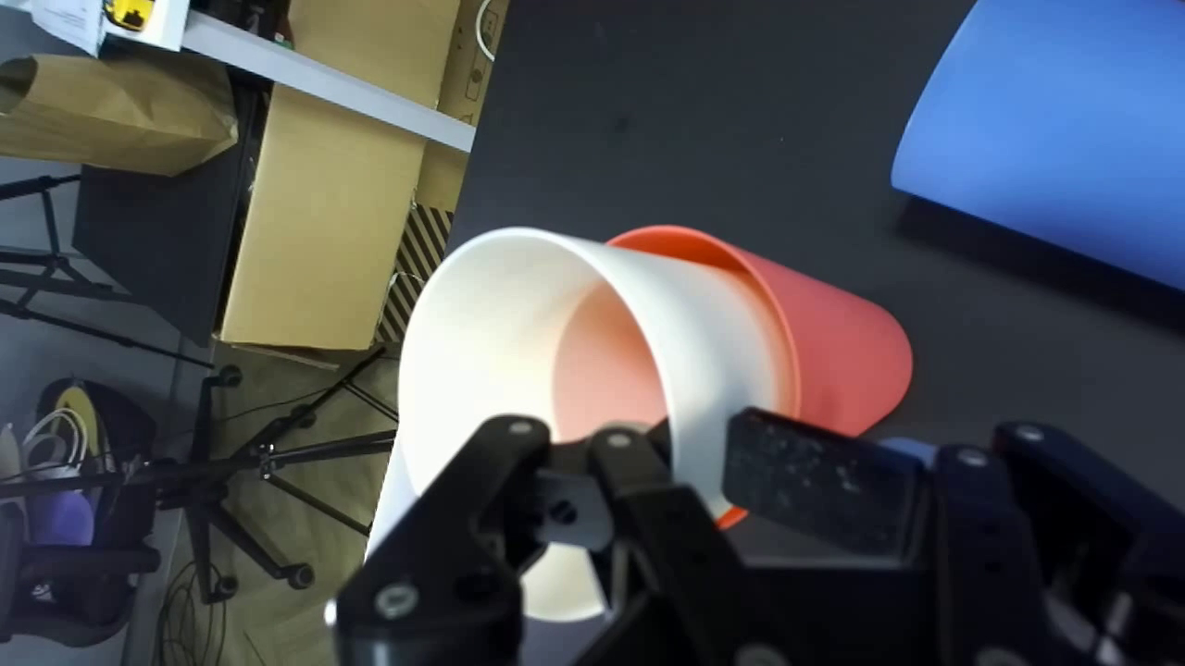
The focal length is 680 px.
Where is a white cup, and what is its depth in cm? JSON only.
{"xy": [574, 331], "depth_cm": 22.0}
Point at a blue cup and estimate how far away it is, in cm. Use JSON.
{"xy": [1042, 146], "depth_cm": 21.2}
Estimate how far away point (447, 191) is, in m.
1.423
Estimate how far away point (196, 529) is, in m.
1.890
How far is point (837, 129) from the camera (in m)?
0.317
